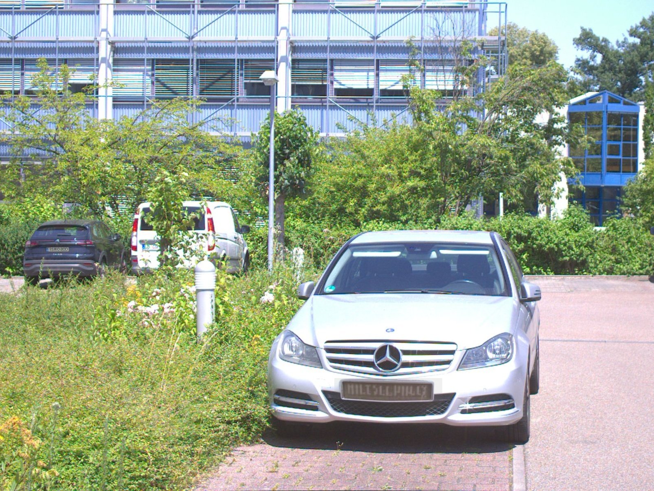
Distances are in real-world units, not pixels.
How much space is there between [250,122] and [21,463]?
107 feet

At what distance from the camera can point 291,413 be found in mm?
9258

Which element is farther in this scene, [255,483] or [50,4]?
[50,4]

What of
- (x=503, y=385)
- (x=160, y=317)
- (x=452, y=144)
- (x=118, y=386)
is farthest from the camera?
(x=452, y=144)

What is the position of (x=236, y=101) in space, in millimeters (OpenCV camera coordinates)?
(-3021, -4735, 46523)

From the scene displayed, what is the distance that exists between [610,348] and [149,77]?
3232 cm

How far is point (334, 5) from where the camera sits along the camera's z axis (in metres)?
45.9

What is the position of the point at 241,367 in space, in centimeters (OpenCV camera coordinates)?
(-62, 88, 1022)

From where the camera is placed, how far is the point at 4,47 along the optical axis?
4739 cm

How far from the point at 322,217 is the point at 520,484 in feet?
92.6

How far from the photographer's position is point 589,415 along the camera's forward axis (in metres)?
11.0

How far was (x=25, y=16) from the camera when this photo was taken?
47293mm

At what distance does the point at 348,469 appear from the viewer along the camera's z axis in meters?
8.75

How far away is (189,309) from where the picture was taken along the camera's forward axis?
13752 millimetres

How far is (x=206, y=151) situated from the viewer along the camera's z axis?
127 feet

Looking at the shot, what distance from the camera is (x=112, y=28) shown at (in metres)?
46.7

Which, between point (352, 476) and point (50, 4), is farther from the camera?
point (50, 4)

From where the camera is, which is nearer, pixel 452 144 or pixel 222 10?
pixel 452 144

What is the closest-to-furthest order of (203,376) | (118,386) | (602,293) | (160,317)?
(118,386) < (203,376) < (160,317) < (602,293)

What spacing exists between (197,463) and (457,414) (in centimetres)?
179

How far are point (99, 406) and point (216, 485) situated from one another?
2.67 feet

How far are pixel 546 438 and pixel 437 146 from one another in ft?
85.9

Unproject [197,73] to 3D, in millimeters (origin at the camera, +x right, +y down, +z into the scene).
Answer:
(-4883, -6414, 52708)
